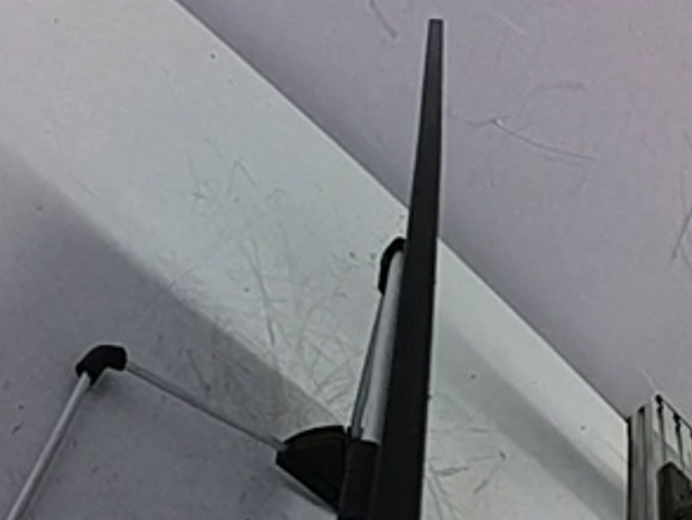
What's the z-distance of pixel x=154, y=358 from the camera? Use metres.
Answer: 0.377
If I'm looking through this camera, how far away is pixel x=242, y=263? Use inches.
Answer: 19.2
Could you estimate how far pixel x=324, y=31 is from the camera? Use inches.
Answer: 29.1
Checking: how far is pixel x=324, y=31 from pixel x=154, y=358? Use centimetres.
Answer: 45.3
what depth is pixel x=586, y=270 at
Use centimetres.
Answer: 72.2
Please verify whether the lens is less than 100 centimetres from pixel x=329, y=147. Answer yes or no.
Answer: yes
